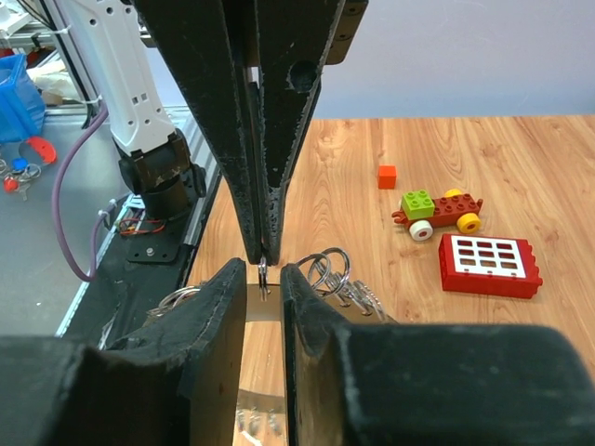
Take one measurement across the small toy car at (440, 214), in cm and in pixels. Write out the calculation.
Actual size ≈ 10.8 cm
Edge pixels: (393, 217), (478, 212)
Size in the image = √((478 - 393)² + (217 - 212)²) = 85 px
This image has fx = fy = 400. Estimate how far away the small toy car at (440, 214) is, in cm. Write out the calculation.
Distance from the camera = focal length × actual size / size in the image = 400 × 10.8 / 85 = 50.8 cm
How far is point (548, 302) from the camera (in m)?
0.45
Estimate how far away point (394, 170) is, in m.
0.60
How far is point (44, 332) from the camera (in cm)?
47.5
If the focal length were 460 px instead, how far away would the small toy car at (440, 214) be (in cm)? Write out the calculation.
Distance from the camera = focal length × actual size / size in the image = 460 × 10.8 / 85 = 58.4 cm
